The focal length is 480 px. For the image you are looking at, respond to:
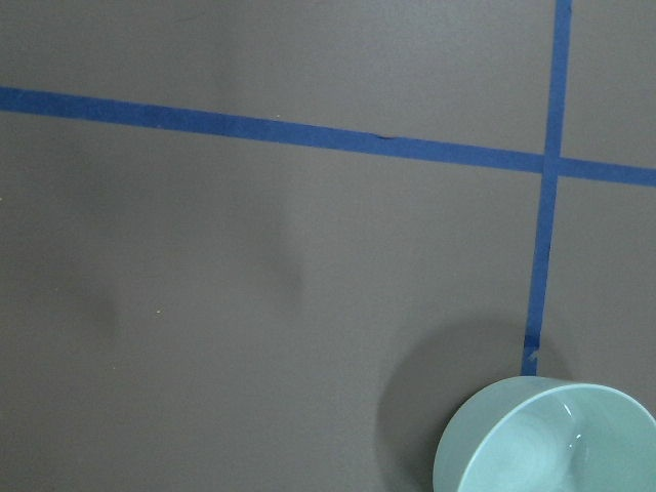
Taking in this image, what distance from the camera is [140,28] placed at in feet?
0.688

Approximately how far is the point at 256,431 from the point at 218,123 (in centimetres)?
15.0

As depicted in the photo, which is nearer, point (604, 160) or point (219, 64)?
point (219, 64)

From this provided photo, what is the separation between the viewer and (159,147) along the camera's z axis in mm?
216

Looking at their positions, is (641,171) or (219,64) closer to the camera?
(219,64)

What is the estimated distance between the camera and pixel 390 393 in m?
0.248

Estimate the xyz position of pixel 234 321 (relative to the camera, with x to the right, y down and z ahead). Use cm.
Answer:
(-4.5, 3.5, 22.9)

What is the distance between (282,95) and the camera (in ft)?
0.737

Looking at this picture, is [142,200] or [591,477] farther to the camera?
[591,477]

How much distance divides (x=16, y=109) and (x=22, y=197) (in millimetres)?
38

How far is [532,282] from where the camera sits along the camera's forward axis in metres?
0.260

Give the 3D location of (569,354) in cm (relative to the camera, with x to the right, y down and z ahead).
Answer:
(13.6, 6.0, 26.8)

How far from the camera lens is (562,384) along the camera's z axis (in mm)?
220

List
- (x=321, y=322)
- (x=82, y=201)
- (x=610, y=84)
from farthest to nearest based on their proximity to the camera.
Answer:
(x=610, y=84) > (x=321, y=322) > (x=82, y=201)

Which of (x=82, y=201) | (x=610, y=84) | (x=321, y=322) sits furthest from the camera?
(x=610, y=84)

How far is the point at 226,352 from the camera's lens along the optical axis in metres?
0.230

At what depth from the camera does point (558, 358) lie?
267 millimetres

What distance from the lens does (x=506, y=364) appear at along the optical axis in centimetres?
26.1

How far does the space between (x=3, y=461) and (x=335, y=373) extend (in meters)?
0.157

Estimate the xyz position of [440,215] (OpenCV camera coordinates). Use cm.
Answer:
(5.8, -1.7, 24.6)

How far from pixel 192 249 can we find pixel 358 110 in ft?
0.341

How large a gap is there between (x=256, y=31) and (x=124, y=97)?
6.7cm

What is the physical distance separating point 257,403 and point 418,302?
9.6 centimetres
